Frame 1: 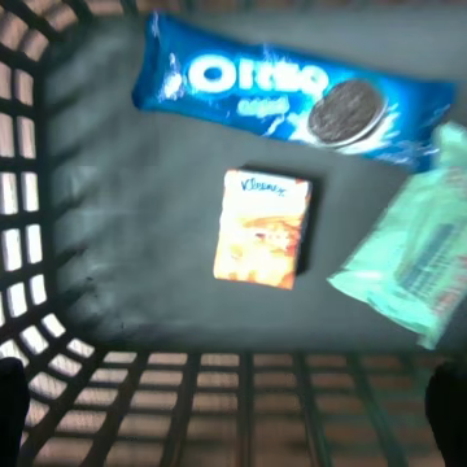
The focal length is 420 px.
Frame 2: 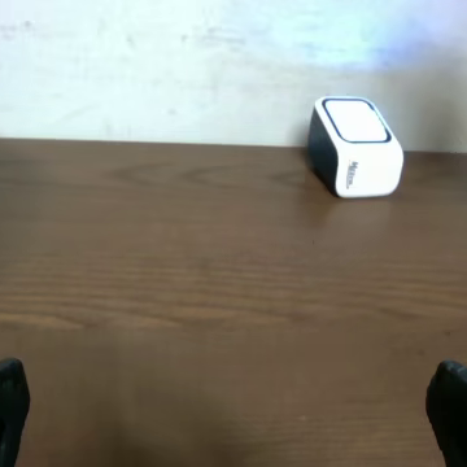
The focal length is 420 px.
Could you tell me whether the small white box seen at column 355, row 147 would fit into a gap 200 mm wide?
Yes
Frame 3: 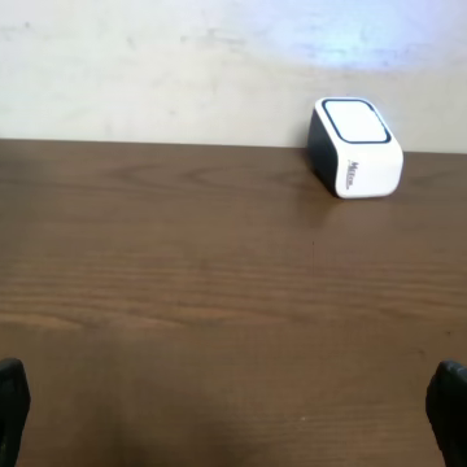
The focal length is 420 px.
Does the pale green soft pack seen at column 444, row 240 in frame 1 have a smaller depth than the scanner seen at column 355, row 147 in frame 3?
Yes
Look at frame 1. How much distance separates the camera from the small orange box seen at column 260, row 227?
272 mm
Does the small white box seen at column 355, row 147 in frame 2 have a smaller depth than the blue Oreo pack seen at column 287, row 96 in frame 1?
No
